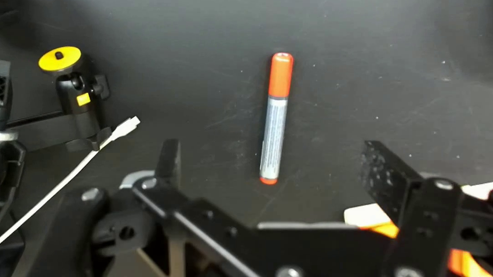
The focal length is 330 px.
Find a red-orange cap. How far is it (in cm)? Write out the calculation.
Position in the image: (281, 65)
Opposite edges: (278, 96), (283, 53)
Size in the image = √((283 − 278)² + (96 − 53)²) = 43 px
True size ≈ 3.8 cm
Depth = focal length × true size ÷ size in the image = 330 × 3.8 ÷ 43 = 29.2 cm
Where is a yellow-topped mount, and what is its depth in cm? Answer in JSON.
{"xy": [58, 60], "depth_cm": 27.3}
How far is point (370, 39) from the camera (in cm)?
29.0
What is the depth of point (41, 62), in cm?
27.3
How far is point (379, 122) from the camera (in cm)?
32.0
